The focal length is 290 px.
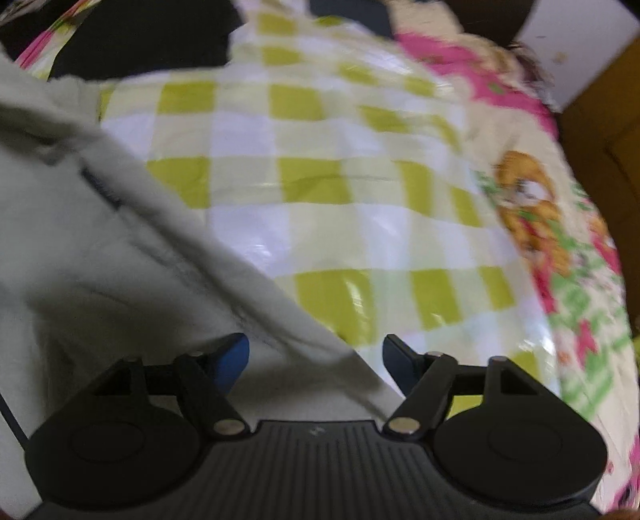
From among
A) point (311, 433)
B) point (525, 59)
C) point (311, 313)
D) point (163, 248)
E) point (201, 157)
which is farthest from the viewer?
point (525, 59)

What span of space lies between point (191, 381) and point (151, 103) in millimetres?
272

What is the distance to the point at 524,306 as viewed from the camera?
0.981ft

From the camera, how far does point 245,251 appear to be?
0.19m

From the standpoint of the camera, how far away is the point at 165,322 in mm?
134

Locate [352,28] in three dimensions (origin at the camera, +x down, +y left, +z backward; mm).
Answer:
(-442, -67, -416)

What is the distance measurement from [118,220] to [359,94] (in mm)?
312

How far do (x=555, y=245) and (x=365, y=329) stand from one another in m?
0.41

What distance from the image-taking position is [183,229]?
0.490 ft

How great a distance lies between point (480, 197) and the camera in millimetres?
374

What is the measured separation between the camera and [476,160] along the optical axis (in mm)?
426

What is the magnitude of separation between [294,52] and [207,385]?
0.41 meters

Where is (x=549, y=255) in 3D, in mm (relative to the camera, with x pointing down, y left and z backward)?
(-18, -361, -357)

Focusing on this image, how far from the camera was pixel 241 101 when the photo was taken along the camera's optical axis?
25.5cm

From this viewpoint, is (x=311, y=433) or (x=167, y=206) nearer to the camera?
(x=311, y=433)

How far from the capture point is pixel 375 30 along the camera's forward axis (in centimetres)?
49.5

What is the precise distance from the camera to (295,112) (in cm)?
27.0

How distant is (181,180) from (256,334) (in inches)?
5.23

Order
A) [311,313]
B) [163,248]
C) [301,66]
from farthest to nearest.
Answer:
[301,66] → [311,313] → [163,248]

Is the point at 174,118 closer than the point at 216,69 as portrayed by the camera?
Yes

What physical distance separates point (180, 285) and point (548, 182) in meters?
0.63

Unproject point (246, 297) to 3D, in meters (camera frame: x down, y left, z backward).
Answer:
(0.016, 0.036, -0.147)

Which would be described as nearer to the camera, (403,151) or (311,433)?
(311,433)
